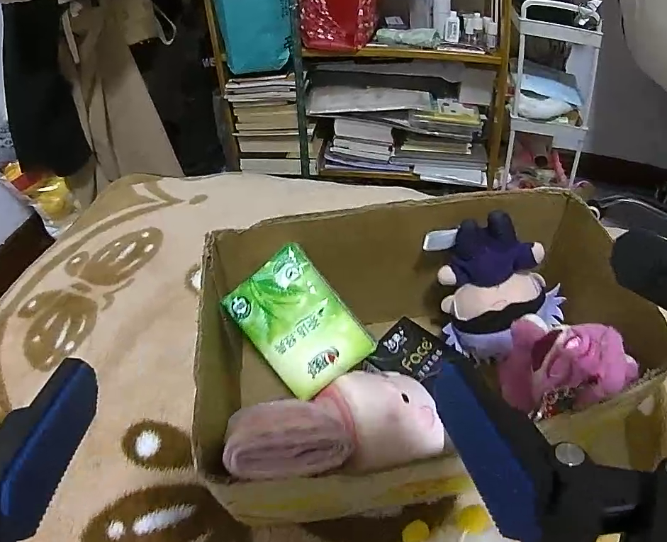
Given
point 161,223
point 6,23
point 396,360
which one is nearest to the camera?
point 396,360

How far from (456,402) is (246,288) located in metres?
0.158

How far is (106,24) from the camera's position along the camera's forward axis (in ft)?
2.562

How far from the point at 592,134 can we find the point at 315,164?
89.8 centimetres

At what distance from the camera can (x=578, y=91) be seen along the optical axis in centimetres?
88.8

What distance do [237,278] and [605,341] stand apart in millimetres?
213

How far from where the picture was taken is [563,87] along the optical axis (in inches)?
34.62

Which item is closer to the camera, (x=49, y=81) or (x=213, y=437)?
(x=213, y=437)

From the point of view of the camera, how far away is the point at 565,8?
0.697m

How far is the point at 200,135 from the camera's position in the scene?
43.14 inches

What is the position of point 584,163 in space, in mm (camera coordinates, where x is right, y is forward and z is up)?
(825, 1219, 325)

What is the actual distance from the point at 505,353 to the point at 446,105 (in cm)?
87.6

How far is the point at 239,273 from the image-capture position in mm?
264

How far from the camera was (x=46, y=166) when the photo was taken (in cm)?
86.5

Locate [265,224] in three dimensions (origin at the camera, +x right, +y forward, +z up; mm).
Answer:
(-38, 243, 26)

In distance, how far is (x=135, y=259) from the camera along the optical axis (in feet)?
1.340

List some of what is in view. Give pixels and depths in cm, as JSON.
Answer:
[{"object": "pink rolled towel", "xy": [288, 441], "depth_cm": 13.9}, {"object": "tan patterned blanket", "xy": [103, 339], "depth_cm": 31.6}, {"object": "cardboard box", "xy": [583, 277], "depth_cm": 26.7}, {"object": "green tissue pack", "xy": [298, 321], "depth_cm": 23.0}]

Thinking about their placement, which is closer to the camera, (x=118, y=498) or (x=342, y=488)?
(x=342, y=488)
